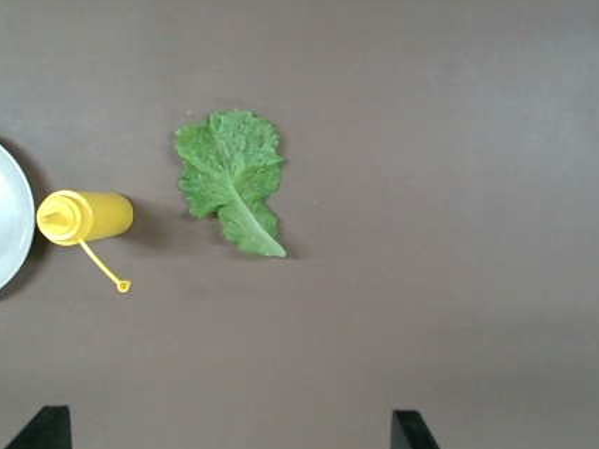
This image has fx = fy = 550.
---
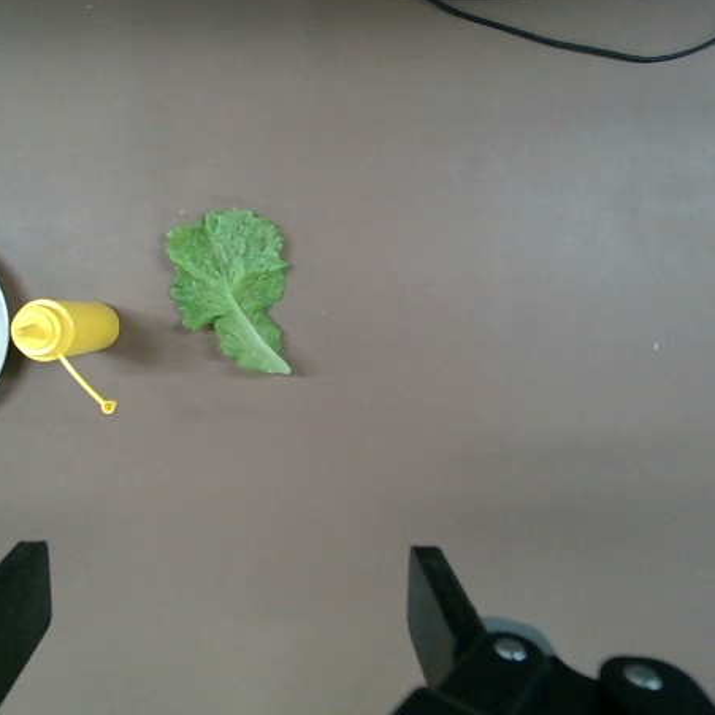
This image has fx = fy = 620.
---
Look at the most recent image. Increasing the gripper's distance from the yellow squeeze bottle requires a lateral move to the right.
